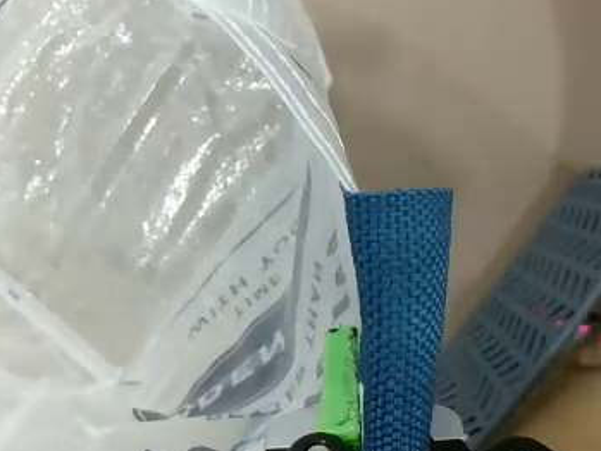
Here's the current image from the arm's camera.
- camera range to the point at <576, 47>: 36.6 centimetres
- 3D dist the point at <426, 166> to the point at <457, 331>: 10.7 centimetres
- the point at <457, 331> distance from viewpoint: 38.6 centimetres
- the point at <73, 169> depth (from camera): 33.9 centimetres
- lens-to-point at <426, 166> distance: 37.4 centimetres
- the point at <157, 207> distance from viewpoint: 34.0 centimetres
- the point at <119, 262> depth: 34.0 centimetres
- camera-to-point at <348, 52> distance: 36.4 centimetres
